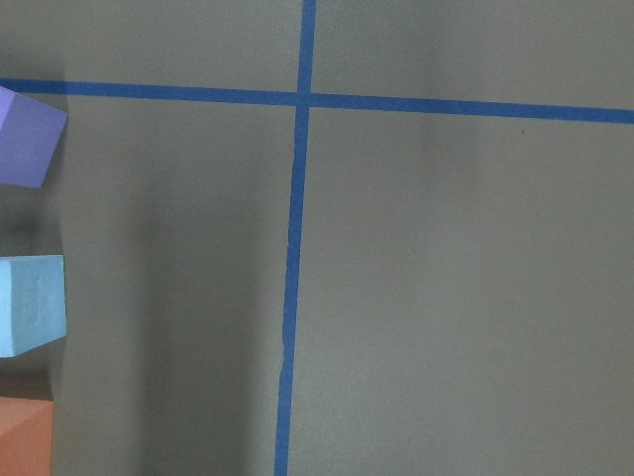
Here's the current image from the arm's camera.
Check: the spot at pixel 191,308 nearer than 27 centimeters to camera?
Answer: No
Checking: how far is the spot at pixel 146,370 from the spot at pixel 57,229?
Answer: Roughly 12.7 centimeters in a straight line.
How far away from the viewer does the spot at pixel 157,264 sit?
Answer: The depth is 34.6 centimeters.
